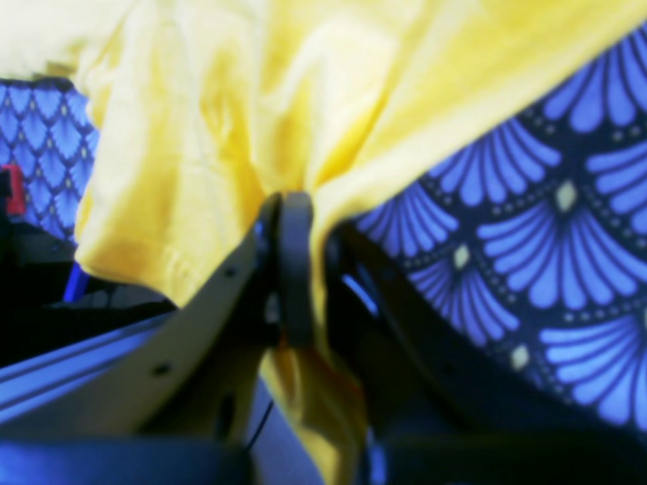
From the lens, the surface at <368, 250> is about 9.1 centimetres away.
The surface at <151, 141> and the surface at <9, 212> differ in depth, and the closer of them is the surface at <151, 141>.
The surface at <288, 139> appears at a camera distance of 11.0 centimetres.
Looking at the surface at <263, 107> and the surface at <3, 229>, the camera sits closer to the surface at <263, 107>.
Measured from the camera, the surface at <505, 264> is 9.1 centimetres away.
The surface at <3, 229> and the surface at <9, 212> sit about 1.3 centimetres from each other.
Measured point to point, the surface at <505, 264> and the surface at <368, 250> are 3.3 centimetres apart.
